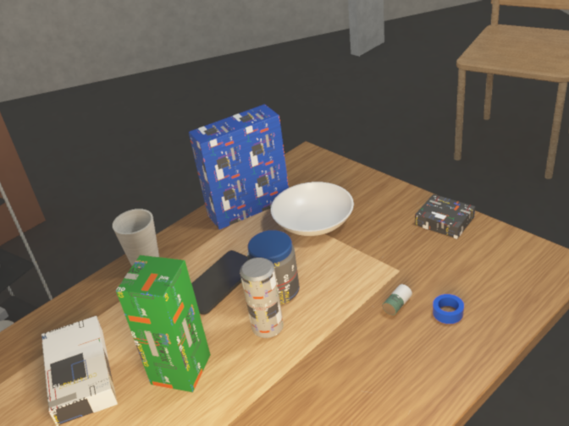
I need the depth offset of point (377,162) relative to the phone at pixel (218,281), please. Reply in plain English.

It's 1.785 m deeper.

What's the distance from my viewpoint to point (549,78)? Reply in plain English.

Looks like 2.463 m.

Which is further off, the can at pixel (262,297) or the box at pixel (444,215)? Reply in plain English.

That's the box.

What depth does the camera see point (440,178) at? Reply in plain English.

2.796 m, roughly.

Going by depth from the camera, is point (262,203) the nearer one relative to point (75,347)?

No

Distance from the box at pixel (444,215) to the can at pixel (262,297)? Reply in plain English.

~0.414 m

